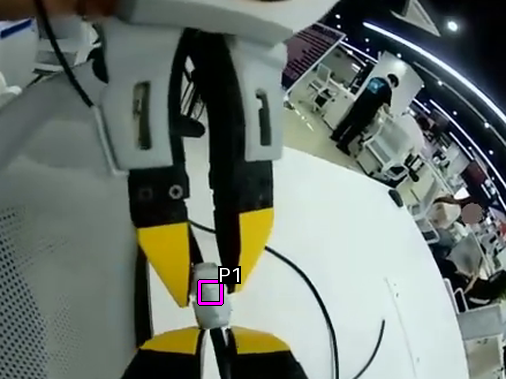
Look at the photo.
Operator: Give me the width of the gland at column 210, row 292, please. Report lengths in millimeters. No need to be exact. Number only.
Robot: 16
